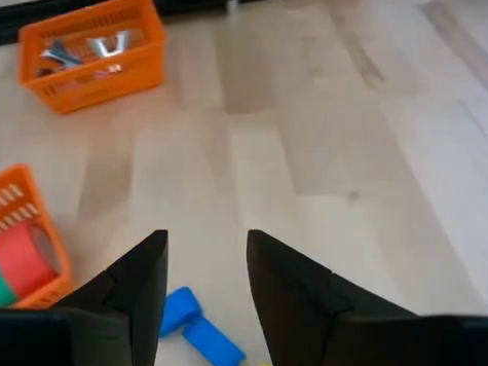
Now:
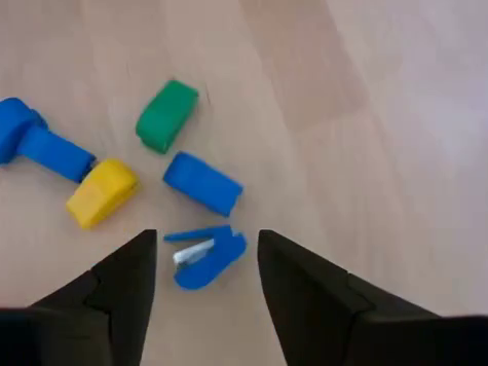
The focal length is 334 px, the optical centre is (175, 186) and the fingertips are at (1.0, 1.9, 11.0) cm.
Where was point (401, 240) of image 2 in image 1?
out of view
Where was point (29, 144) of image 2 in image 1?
[195, 331]
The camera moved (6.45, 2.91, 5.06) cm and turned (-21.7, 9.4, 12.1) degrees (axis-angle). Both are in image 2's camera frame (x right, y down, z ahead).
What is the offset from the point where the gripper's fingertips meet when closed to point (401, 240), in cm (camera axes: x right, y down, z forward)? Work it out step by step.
Same point in image 1: out of view, so can't triangulate
Depth by eye ~ 17.3 cm
Right of the camera = (x - centre x) * depth / focal length = (401 - 175) * 17.3 / 334 = 11.7 cm
Down from the camera = (y - centre y) * depth / focal length = (240 - 186) * 17.3 / 334 = 2.8 cm
Offset = (right, down, depth) - fingertips = (11.7, 2.8, 17.3) - (1.0, 1.9, 11.0) = (10.7, 0.9, 6.3) cm
Between the fingers? no
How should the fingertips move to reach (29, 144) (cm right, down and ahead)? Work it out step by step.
Same point in image 1: (195, 331)
Lens distortion: small
Without the rotation = (195, 331) rotated by (21.7, -9.4, -12.1) degrees = (155, 196)
Shift in x = 155 - 29 = 126 px
Pixels from centre = 155 - 175 = -20 px
Depth = (focal length * move right - pixels from centre * move ahead) / shift = (334 * 6.45 - (-20) * 5.06) / 126 = (2154.3 - (-101.2)) / 126 = 2255.5 / 126 = 17.9 cm
Right of the camera = (x - centre x) * depth / focal length = (29 - 175) * 17.9 / 334 = -7.8 cm
Down from the camera = (y - centre y) * depth / focal length = (144 - 186) * 17.9 / 334 = -2.3 cm
Offset = (right, down, depth) - fingertips = (-7.8, -2.3, 17.9) - (1.0, 1.9, 11.0) = (-8.8, -4.2, 6.9) cm
Between the fingers? no
